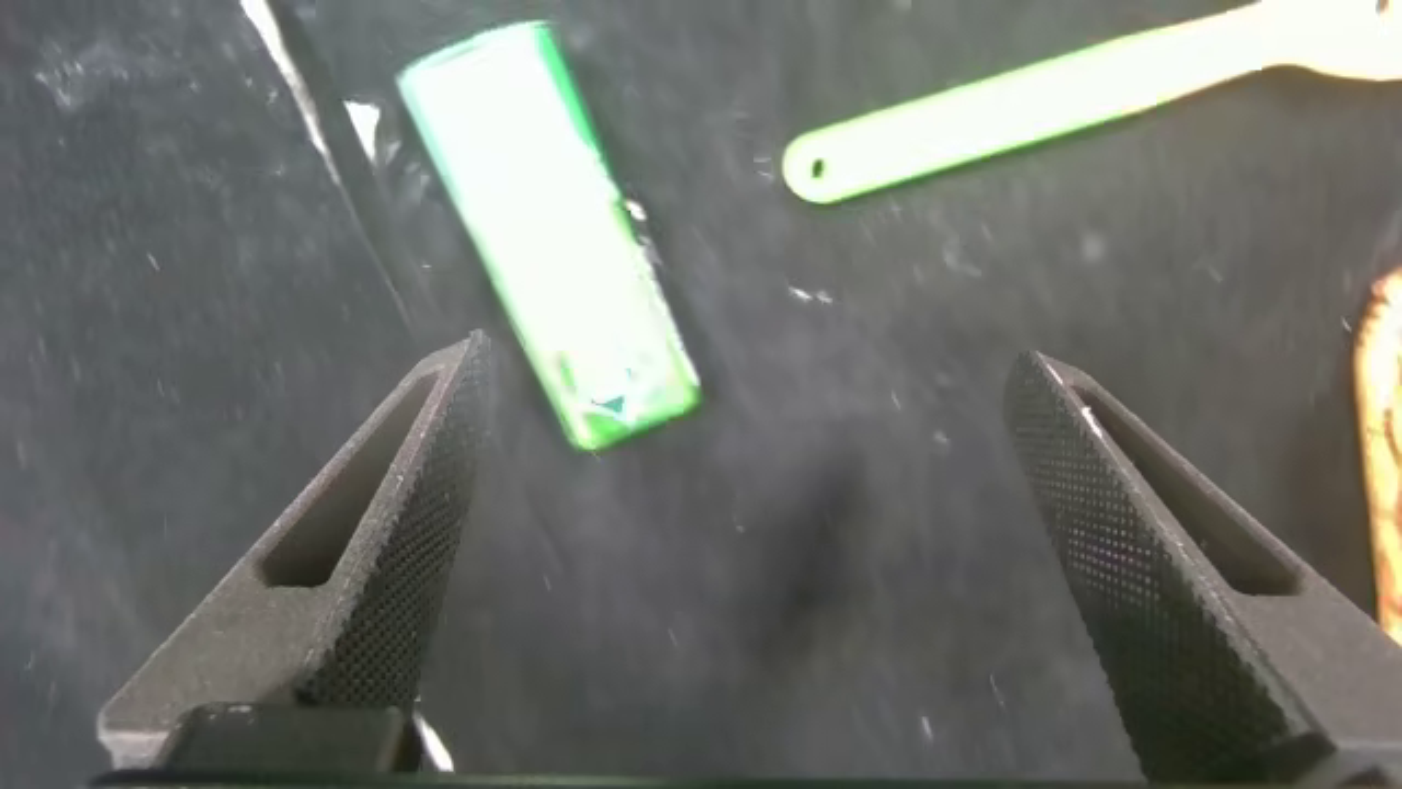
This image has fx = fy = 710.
Is the green gum pack to the right of the green handle or to the left of it, in the image?
Left
Would the gripper, opening to 2 centimeters, be too small for the green gum pack?
Yes
For grasp planning: is the width of the green handle less than 4 centimeters?
Yes
